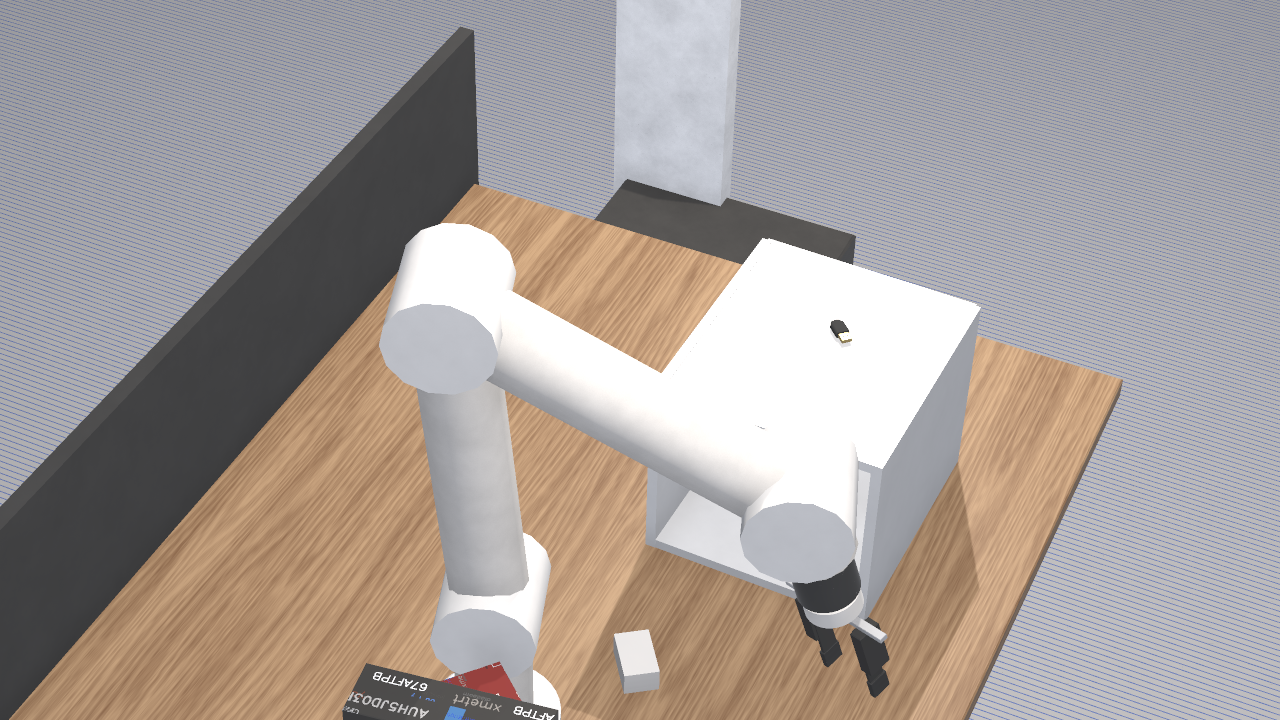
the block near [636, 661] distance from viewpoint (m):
2.51
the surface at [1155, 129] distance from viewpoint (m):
4.92
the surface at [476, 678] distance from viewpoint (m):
2.26
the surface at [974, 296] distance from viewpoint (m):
4.49
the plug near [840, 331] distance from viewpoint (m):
2.59
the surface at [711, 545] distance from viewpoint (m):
2.67
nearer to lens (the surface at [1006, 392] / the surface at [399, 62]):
surface at [1006, 392]
